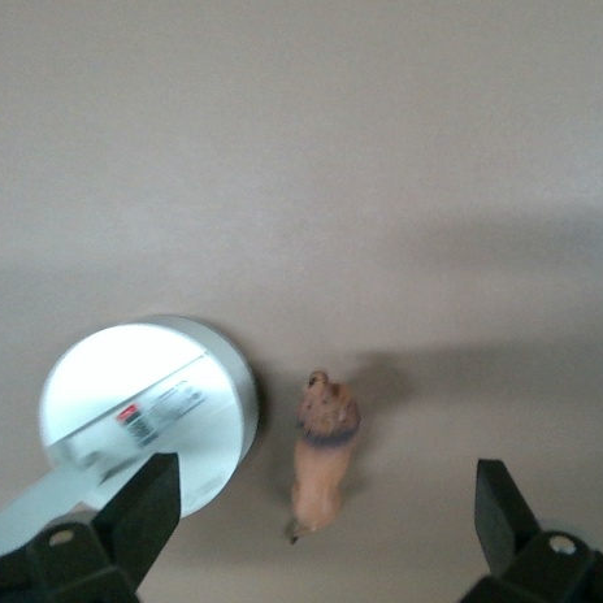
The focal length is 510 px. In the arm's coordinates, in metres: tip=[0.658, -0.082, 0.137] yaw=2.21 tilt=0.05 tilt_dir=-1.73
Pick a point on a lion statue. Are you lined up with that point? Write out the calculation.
Lion statue: at (326, 449)
Spot straight below the gripper: (345, 414)
Gap right in the picture ≈ -0.010 m
Gap up in the picture ≈ -0.019 m
Picture right, in the arm's axes = (cos(yaw), sin(yaw)) = (cos(2.21), sin(2.21)) = (-0.597, 0.803)
Picture up, in the arm's axes = (-sin(yaw), cos(yaw)) = (-0.803, -0.597)
Move = gap right * picture right + gap up * picture up = -0.010 * (-0.597, 0.803) + (-0.019) * (-0.803, -0.597) = (0.021, 0.003) m
Target = tip + move = (0.658, -0.082) + (0.021, 0.003) = (0.679, -0.079) m
Distance to move = sqrt(0.021^2 + 0.003^2) = 0.021 m
Lined up (within 0.02 m)? 0.021 >= 0.02, so no
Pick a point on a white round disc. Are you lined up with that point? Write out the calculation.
White round disc: at (155, 402)
Spot straight below the gripper: (345, 414)
Gap right in the picture ≈ -0.113 m
Gap up in the picture ≈ -0.004 m
Picture right, in the arm's axes = (cos(yaw), sin(yaw)) = (cos(2.21), sin(2.21)) = (-0.597, 0.803)
Picture up, in the arm's axes = (-sin(yaw), cos(yaw)) = (-0.803, -0.597)
Move = gap right * picture right + gap up * picture up = -0.113 * (-0.597, 0.803) + (-0.004) * (-0.803, -0.597) = (0.071, -0.088) m
Target = tip + move = (0.658, -0.082) + (0.071, -0.088) = (0.729, -0.170) m
Distance to move = sqrt(0.071^2 + (-0.088)^2) = 0.113 m
Lined up (within 0.02 m)? 0.113 >= 0.02, so no
